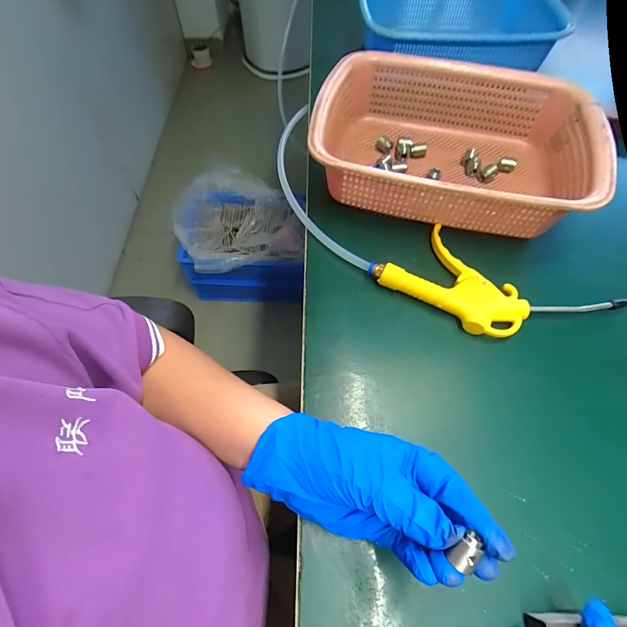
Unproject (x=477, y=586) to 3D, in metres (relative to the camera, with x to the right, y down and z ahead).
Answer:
(0.111, 0.186, 0.238)

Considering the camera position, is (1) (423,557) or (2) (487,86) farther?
(2) (487,86)

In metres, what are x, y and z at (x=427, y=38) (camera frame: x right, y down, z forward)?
(0.140, -0.340, 0.470)

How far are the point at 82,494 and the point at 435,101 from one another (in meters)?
0.52

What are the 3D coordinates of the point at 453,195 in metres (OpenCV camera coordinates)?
(0.131, -0.110, 0.349)

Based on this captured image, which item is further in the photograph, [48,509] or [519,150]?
[519,150]

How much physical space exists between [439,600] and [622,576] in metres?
0.13

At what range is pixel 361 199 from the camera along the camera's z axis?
390 millimetres

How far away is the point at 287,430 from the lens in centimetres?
24.3

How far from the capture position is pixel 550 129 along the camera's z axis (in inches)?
17.41

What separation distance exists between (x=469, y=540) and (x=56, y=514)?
0.654 ft

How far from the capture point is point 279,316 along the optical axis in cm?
129.2

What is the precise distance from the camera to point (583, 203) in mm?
324

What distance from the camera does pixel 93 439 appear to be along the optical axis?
0.592 ft

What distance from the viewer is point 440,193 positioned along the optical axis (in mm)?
352

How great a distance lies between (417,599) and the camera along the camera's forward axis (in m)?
0.23

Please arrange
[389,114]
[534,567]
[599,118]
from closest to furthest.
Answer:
[534,567]
[599,118]
[389,114]

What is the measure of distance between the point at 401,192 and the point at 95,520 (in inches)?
13.82

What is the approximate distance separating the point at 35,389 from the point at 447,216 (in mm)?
371

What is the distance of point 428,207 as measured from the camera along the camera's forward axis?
14.74 inches

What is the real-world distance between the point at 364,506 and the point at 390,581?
0.08 m

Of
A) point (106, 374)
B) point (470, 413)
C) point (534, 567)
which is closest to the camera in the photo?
point (106, 374)

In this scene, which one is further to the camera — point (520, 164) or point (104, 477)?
point (520, 164)
